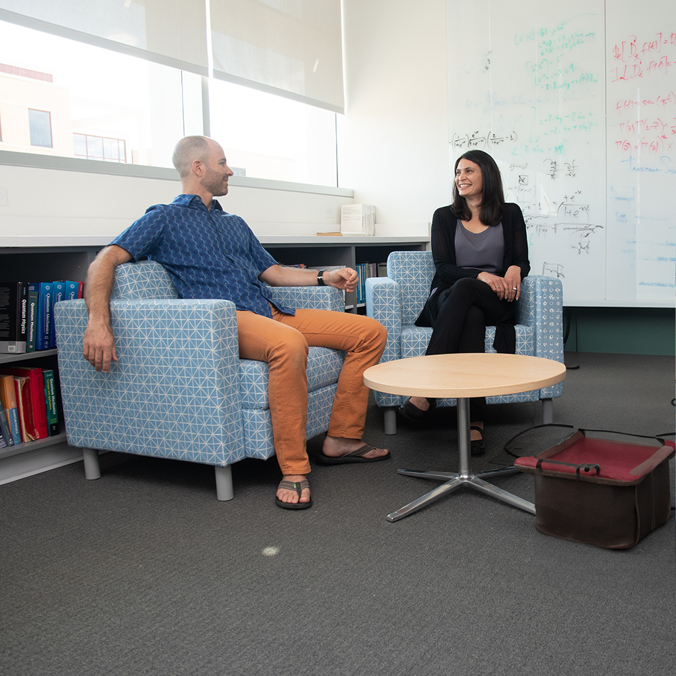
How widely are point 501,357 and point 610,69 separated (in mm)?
2506

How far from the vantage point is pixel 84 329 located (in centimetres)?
208

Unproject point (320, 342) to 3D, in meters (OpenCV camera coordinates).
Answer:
(-0.06, 0.02, 2.34)

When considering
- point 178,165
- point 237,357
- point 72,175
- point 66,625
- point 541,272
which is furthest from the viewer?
point 541,272

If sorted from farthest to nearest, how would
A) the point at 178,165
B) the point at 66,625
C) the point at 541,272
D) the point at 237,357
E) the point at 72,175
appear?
the point at 541,272
the point at 72,175
the point at 178,165
the point at 237,357
the point at 66,625

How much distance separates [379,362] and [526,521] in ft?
2.99

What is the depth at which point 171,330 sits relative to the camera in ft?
6.27

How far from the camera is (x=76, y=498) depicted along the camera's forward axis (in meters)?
2.03

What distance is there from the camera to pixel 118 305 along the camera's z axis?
2.01 metres

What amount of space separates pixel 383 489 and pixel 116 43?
2.49 m

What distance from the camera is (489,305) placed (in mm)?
2578

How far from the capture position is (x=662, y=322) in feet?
13.2

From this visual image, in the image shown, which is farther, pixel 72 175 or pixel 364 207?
pixel 364 207

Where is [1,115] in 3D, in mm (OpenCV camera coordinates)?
(-1397, -923, 2713)

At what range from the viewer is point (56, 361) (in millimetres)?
2408

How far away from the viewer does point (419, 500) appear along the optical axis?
184cm

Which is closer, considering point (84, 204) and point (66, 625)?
point (66, 625)

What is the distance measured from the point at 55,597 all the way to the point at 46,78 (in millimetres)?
2406

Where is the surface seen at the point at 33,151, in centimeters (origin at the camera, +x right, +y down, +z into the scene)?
(-131, -80, 281)

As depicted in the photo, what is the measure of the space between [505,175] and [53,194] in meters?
2.65

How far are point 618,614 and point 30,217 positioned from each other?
2525 millimetres

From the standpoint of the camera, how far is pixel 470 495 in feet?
6.33

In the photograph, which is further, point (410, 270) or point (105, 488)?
point (410, 270)
